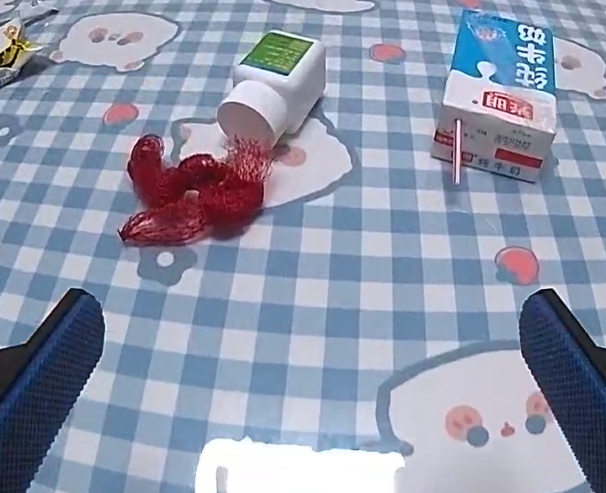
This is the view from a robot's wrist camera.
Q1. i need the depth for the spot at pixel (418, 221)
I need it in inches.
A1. 10.5

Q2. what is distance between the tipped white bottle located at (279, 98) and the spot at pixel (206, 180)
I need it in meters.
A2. 0.061

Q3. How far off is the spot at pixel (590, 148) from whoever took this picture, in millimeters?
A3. 294

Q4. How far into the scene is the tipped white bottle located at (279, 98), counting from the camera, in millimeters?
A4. 270

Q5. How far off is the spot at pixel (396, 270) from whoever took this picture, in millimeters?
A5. 249

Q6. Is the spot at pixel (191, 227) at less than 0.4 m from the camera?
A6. yes

